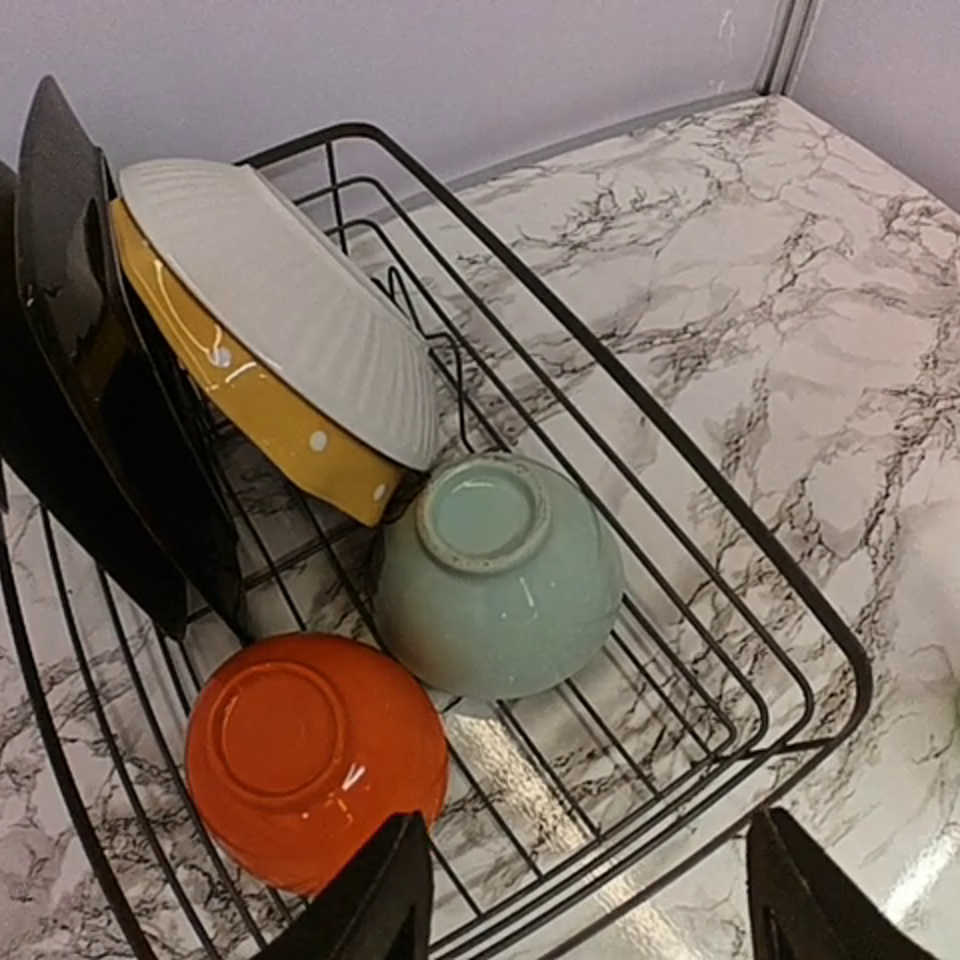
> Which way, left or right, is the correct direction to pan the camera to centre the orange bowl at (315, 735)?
Left
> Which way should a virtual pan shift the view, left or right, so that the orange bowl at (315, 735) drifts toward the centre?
Left
